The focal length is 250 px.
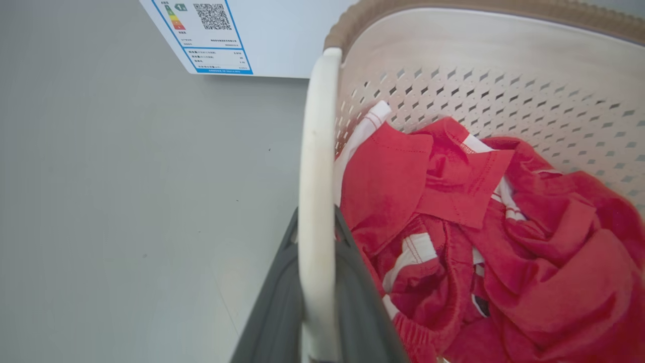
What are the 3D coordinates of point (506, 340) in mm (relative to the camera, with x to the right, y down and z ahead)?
(148, 122, 195)

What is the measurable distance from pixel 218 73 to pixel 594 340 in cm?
42.7

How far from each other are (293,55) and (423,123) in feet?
0.501

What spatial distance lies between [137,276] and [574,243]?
15.05 inches

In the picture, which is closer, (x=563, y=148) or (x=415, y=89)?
(x=415, y=89)

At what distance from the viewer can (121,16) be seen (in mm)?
314

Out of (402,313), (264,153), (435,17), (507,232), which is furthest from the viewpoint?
(264,153)

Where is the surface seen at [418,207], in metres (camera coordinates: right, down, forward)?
(0.080, 0.013, 0.209)

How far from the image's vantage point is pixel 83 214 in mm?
243

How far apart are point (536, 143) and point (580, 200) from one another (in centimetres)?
6.9

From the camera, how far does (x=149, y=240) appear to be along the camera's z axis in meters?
0.239

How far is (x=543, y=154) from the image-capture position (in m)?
0.247

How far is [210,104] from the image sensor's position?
281 millimetres

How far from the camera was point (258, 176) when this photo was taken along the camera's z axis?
26.0 cm

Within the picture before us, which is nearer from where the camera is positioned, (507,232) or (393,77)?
(393,77)

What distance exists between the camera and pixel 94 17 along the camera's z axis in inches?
12.31

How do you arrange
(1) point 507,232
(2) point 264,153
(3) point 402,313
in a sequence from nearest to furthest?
(3) point 402,313, (1) point 507,232, (2) point 264,153

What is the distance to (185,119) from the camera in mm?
275

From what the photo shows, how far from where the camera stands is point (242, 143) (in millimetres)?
269

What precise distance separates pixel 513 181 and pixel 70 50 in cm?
54.5

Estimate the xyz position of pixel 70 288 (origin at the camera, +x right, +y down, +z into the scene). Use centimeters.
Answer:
(-24.6, 9.4, 22.4)

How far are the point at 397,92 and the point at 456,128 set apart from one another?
74 millimetres

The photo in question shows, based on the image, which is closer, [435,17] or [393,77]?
[435,17]
